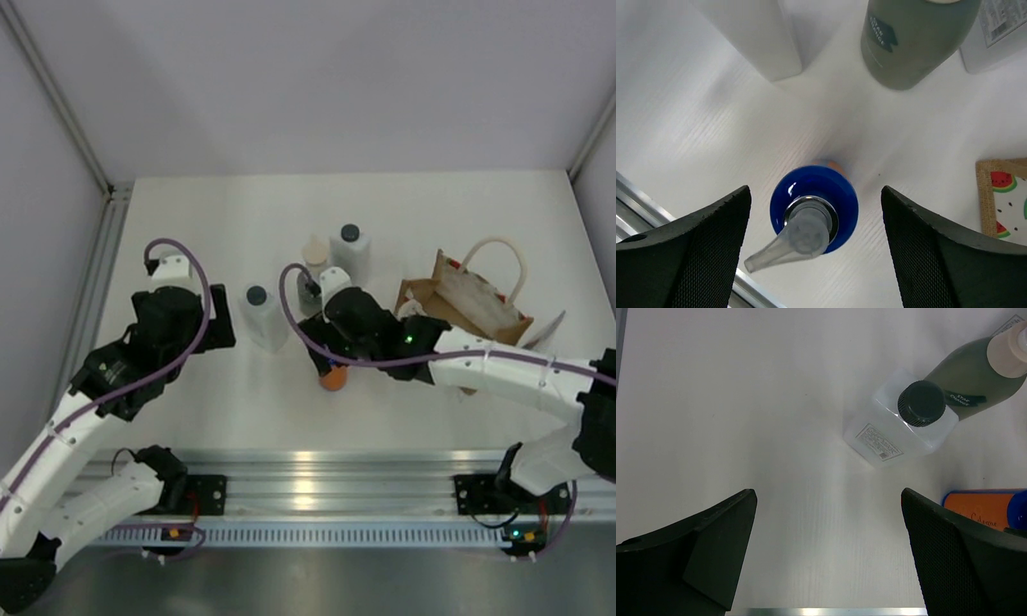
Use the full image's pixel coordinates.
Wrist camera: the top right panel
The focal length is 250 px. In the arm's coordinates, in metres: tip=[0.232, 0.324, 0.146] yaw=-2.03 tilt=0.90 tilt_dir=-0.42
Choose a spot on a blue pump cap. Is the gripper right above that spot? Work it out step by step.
Blue pump cap: pixel (814, 208)
Where the gripper would land: (815, 190)
Error right in the picture: about 0.001 m
Error up in the picture: about -0.007 m
Picture right, in the arm's axes = (cos(yaw), sin(yaw)) = (cos(-2.03), sin(-2.03)) = (-0.443, -0.896)
Picture up, in the arm's axes = (-sin(yaw), cos(yaw)) = (0.896, -0.443)
Move = error right * picture right + error up * picture up = 0.001 * (-0.443, -0.896) + (-0.007) * (0.896, -0.443) = (-0.007, 0.002) m
Goal = tip + move = (0.232, 0.324) + (-0.007, 0.002) = (0.225, 0.326) m
Distance to move = sqrt((-0.007)^2 + 0.002^2) = 0.007 m
Lined up (within 0.02 m)? 0.007 < 0.02, so yes
